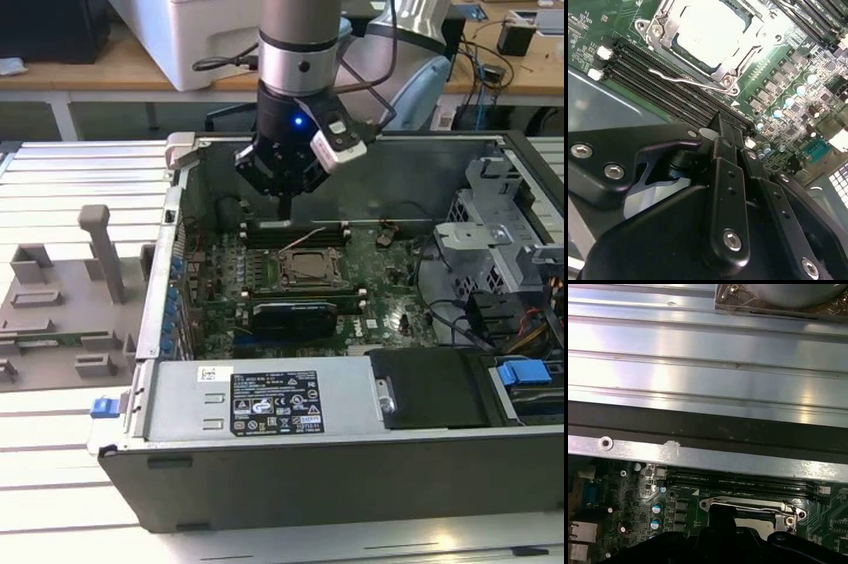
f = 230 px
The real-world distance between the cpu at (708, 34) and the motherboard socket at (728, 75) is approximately 3.8 centimeters.
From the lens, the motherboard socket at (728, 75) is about 20.0 centimeters away.
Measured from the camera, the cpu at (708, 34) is 17.8 centimeters away.
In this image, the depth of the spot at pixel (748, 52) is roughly 18.9 centimeters.
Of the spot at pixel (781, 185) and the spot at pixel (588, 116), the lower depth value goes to the spot at pixel (781, 185).
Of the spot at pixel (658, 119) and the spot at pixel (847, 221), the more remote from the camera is the spot at pixel (658, 119).
